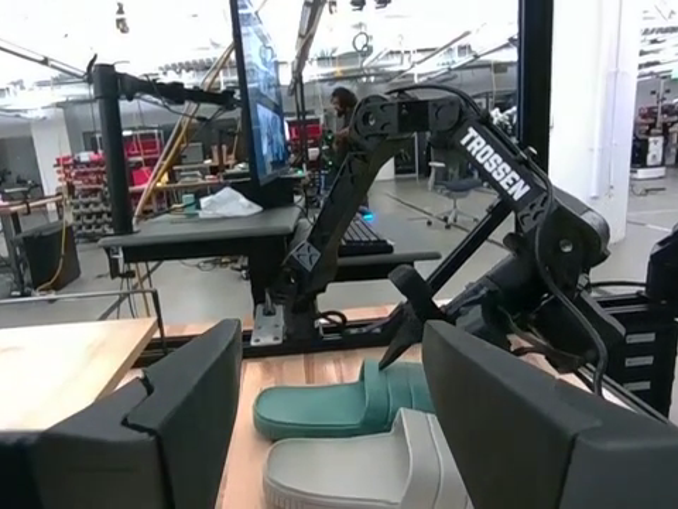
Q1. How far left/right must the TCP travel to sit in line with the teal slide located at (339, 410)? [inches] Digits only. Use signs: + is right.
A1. 1.7

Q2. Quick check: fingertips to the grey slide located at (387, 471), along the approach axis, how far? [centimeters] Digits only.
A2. 22.1

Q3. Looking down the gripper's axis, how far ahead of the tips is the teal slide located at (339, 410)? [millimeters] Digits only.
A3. 340

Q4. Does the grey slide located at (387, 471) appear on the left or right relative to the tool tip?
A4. right

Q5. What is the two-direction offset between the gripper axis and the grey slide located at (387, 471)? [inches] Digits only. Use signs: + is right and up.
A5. (2.9, -10.3)

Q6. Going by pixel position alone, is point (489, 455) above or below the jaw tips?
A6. below

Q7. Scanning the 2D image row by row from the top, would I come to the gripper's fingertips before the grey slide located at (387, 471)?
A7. yes

